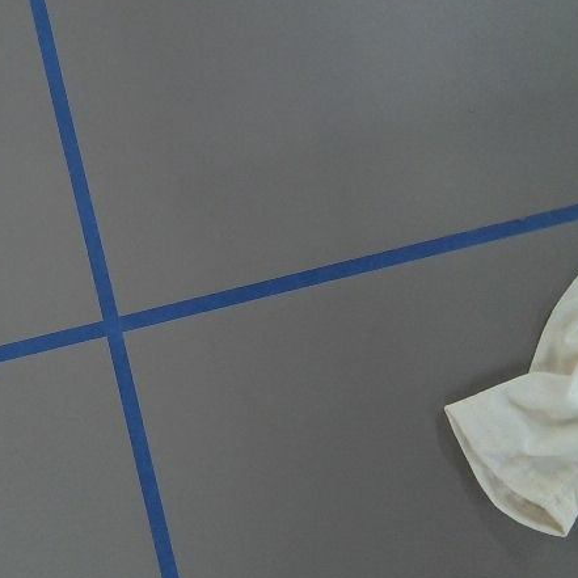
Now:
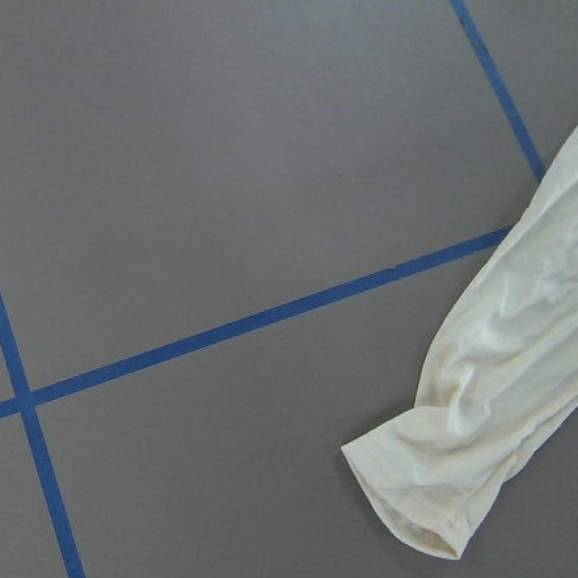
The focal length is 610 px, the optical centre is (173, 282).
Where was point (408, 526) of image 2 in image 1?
[509, 496]
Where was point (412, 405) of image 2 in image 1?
[527, 370]
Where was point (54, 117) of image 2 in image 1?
[161, 26]
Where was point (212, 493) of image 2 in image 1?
[301, 439]
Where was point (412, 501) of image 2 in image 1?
[517, 470]
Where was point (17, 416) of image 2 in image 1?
[104, 340]
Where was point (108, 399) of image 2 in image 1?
[198, 331]
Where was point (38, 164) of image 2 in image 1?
[141, 77]
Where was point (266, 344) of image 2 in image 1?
[372, 289]
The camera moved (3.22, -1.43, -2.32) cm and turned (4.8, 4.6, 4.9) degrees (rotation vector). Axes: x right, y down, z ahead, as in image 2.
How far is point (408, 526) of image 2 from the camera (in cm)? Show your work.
In image 1: (509, 496)
Lens distortion: small
Without the rotation = (509, 496) rotated by (-4.8, -4.6, -4.9) degrees = (476, 517)
Shift in x = 476 - 408 = 68 px
Pixels from centre = 476 - 173 = 303 px
Depth = (focal length · move right - pixels from centre · move ahead) / shift = (610 · 3.22 - 303 · (-2.32)) / 68 = (1964.2 - (-702.96)) / 68 = 2667.16 / 68 = 39.2 cm
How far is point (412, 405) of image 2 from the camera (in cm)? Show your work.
In image 1: (527, 370)
Lens distortion: small
Without the rotation = (527, 370) rotated by (-4.8, -4.6, -4.9) degrees = (477, 390)
Shift in x = 477 - 412 = 65 px
Pixels from centre = 477 - 173 = 304 px
Depth = (focal length · move right - pixels from centre · move ahead) / shift = (610 · 3.22 - 304 · (-2.32)) / 65 = (1964.2 - (-705.28)) / 65 = 2669.48 / 65 = 41.1 cm
